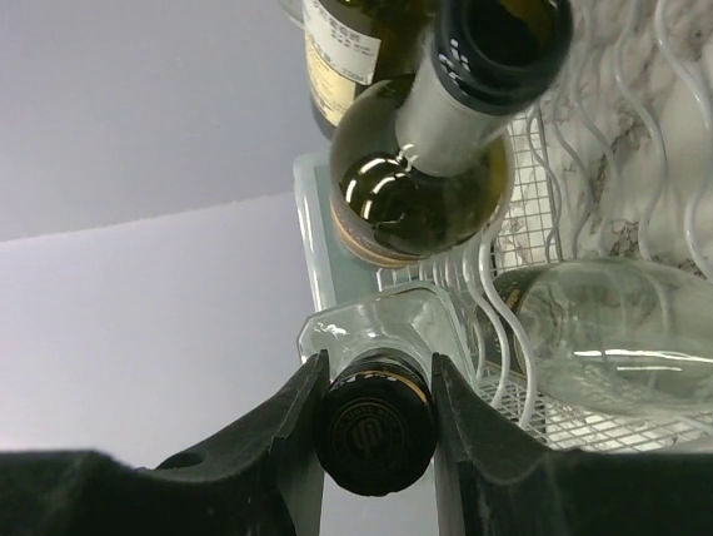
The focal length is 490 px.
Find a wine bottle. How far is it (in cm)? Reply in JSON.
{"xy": [420, 155], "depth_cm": 14.9}
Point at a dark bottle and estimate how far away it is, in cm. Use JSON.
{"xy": [373, 422], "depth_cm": 10.8}
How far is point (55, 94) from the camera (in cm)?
52.2
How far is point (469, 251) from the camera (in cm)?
21.4
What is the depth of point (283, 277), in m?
0.830
